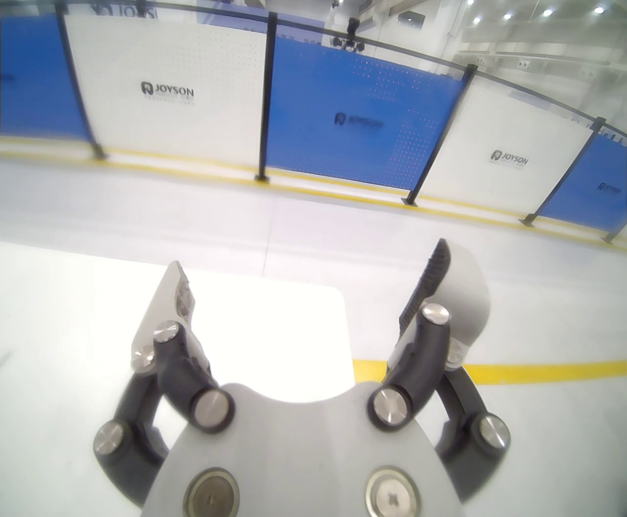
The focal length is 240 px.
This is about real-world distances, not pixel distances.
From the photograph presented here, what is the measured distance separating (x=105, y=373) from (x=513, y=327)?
1.84 metres

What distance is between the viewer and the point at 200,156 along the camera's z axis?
6.715 feet

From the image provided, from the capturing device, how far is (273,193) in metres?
1.95

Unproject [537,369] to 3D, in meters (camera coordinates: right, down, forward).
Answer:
(1.204, 0.637, 1.162)

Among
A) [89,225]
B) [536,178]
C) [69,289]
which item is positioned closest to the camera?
[69,289]

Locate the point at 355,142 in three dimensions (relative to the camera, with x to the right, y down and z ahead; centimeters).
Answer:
(38.0, -90.3, 197.7)

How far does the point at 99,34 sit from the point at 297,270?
2130 mm

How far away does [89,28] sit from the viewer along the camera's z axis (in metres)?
1.41

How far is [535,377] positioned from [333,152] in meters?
2.00

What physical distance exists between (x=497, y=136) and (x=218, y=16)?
7.723ft

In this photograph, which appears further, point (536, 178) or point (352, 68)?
point (536, 178)

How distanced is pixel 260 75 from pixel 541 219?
319.2 centimetres

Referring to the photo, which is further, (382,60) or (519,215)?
(519,215)

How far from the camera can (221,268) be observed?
1.30 meters

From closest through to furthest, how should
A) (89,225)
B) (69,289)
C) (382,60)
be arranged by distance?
(69,289) → (89,225) → (382,60)

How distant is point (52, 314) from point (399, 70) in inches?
86.39

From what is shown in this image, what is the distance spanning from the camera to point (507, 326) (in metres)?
1.34

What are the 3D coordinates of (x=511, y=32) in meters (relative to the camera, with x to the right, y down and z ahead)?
(2.013, -2.177, 2.098)

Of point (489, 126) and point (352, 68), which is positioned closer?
point (352, 68)

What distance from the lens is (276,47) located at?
155.6 cm

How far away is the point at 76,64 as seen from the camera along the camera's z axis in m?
1.55

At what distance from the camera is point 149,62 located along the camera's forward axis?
1581 mm

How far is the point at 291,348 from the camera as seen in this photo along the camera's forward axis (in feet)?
1.27
